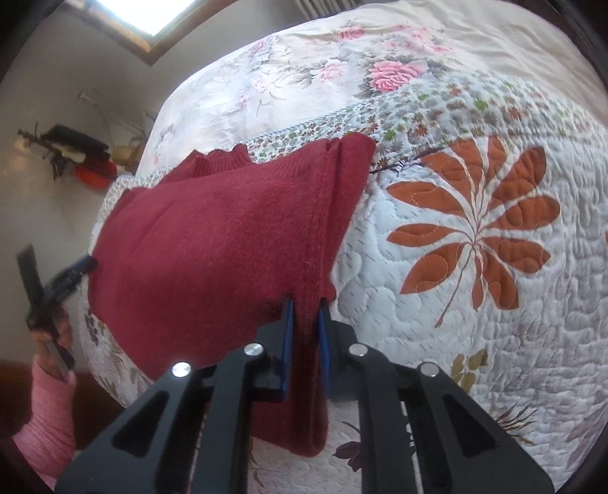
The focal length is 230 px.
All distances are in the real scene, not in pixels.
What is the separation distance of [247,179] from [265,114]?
0.431 meters

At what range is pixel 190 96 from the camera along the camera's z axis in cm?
84.2

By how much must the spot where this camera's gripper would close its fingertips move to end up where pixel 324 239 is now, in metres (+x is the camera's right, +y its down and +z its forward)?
(0.010, -0.042, 0.006)

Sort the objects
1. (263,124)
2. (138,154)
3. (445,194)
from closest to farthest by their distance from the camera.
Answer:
1. (445,194)
2. (263,124)
3. (138,154)

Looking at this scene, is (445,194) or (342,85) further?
(342,85)

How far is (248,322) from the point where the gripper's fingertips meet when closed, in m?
0.037

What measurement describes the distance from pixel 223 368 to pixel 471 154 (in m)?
0.208

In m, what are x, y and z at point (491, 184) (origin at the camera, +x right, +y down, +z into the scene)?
(0.143, -0.050, 0.132)

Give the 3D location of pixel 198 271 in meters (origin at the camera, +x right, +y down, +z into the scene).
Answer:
(-0.078, 0.016, 0.158)

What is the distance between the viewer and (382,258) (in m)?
0.136

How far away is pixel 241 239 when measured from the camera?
0.155 m

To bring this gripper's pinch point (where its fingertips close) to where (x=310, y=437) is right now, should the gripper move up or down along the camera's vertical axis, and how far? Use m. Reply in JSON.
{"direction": "down", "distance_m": 0.076}

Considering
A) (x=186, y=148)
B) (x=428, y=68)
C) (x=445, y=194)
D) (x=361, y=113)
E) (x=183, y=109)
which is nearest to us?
(x=445, y=194)

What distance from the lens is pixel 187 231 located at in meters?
0.192

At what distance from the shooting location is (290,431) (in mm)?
107

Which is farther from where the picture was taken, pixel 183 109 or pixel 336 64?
pixel 183 109

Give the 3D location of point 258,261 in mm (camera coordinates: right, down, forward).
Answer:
(-29, 7, 143)

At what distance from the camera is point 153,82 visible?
138.8 centimetres

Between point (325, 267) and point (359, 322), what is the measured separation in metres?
0.039

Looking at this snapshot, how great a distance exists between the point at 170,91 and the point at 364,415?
2487 mm

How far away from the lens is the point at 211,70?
0.808 meters

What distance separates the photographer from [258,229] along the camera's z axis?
155 millimetres

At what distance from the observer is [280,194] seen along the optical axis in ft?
0.556

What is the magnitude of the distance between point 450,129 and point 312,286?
0.179m

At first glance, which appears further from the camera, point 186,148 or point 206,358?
point 186,148

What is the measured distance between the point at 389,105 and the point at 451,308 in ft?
0.707

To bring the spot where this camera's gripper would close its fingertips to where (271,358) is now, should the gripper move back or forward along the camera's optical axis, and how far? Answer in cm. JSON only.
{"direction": "back", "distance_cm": 5.1}
